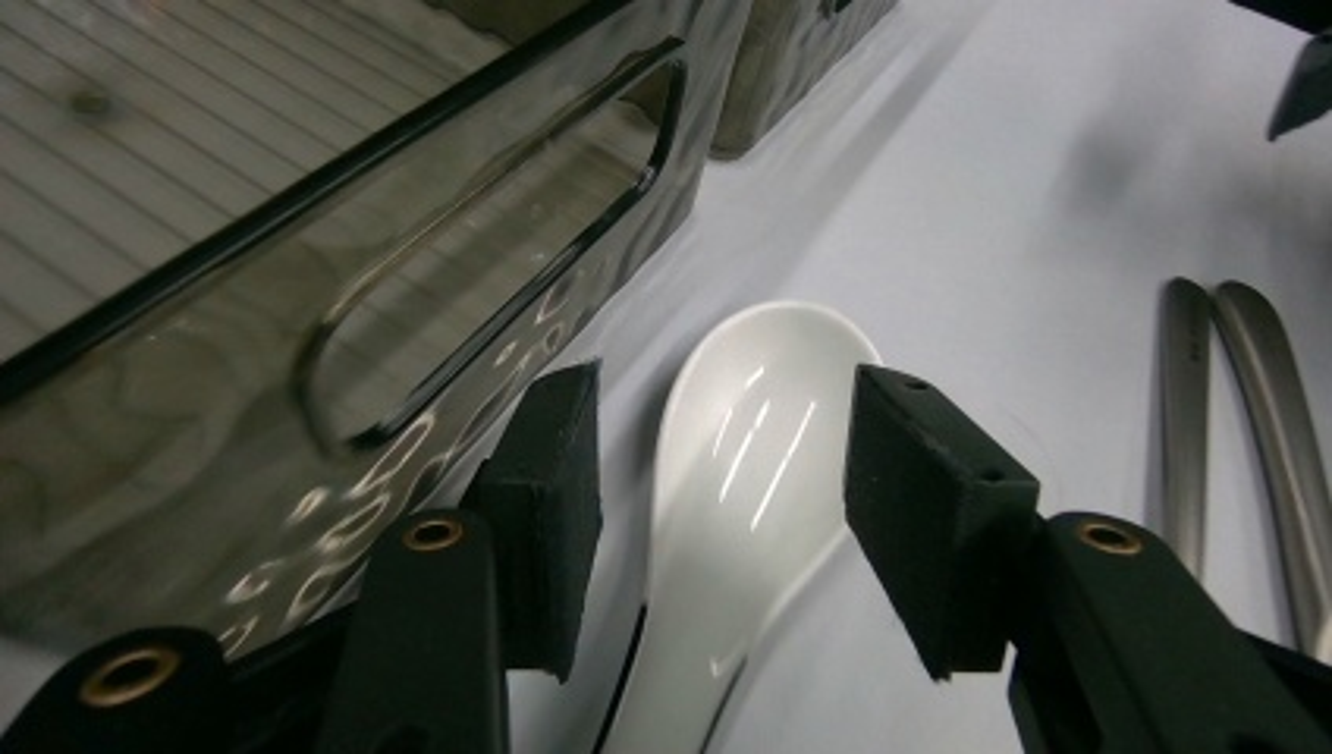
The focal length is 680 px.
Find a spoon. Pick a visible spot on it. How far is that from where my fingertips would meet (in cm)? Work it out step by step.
Where the fingertips would meet: pixel (724, 422), depth ≈ 11.4 cm
Spoon: pixel (752, 444), depth ≈ 14.5 cm
Forward = object depth - fingertip depth = 14.5 - 11.4 = 3.1 cm
Right of the fingertips ≈ 0.9 cm
Down from the fingertips ≈ 0.7 cm
Straight-line distance = √(forward² + right² + down²) = √(3.1² + 0.9² + 0.7²) = 3.3 cm
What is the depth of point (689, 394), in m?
0.147
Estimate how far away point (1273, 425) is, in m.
0.174
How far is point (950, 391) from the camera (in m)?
0.166
